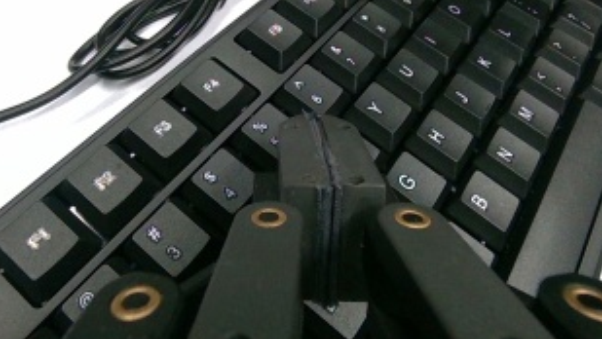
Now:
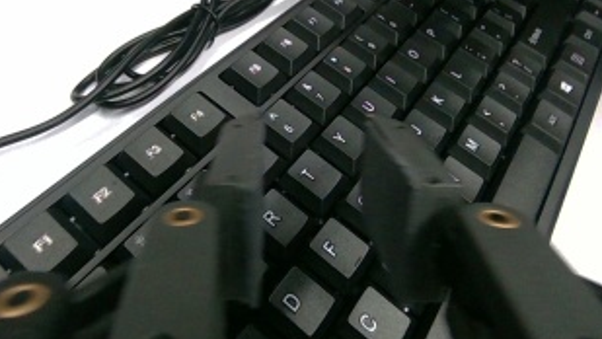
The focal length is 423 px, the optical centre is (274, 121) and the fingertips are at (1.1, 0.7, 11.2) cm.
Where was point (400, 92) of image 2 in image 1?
[441, 54]
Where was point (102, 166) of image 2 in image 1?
[103, 147]
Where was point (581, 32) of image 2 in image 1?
out of view
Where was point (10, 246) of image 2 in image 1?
[1, 242]
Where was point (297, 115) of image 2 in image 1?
[325, 83]
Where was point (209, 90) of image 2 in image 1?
[224, 56]
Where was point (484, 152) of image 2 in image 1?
[539, 122]
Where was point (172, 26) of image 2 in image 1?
out of view
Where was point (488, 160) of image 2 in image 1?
[544, 131]
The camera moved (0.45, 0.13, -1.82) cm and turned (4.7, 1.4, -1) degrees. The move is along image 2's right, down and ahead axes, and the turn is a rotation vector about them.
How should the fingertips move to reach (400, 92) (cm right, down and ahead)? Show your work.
Match in image 1: (441, 54)
Lens distortion: small
With the camera's turn undone = (441, 54) rotated by (-4.7, -1.4, 1) degrees = (429, 92)
Disparity in x = 429 − 400 = 29 px
Pixels from centre = 429 − 274 = 155 px
Depth = (focal length × move right − pixels from centre × move ahead) / disparity = (423 × 0.45 − 155 × (-1.82)) / 29 = (190.35 − (-282.1)) / 29 = 472.45 / 29 = 16.3 cm
Right of the camera = (x − centre x) × depth / focal length = (400 − 274) × 16.3 / 423 = 4.9 cm
Down from the camera = (y − centre y) × depth / focal length = (92 − 121) × 16.3 / 423 = -1.1 cm
Offset = (right, down, depth) − fingertips = (4.9, -1.1, 16.3) − (1.1, 0.7, 11.2) = (3.8, -1.8, 5.1) cm
Would closing now pinch that exact spot? no
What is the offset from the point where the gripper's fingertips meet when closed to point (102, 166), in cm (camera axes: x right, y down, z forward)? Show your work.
Match in image 1: (103, 147)
Lens distortion: small
With the camera's turn undone = (103, 147) rotated by (-4.7, -1.4, 1) degrees = (89, 179)
Disparity in x = 89 − 102 = -13 px
Pixels from centre = 89 − 274 = -185 px
Depth = (focal length × move right − pixels from centre × move ahead) / disparity = (423 × 0.45 − (-185) × (-1.82)) / (-13) = (190.35 − 336.7) / (-13) = -146.35 / (-13) = 11.3 cm
Right of the camera = (x − centre x) × depth / focal length = (102 − 274) × 11.3 / 423 = -4.6 cm
Down from the camera = (y − centre y) × depth / focal length = (166 − 121) × 11.3 / 423 = 1.2 cm
Offset = (right, down, depth) − fingertips = (-4.6, 1.2, 11.3) − (1.1, 0.7, 11.2) = (-5.7, 0.5, 0.1) cm
Would closing now pinch that exact spot? no
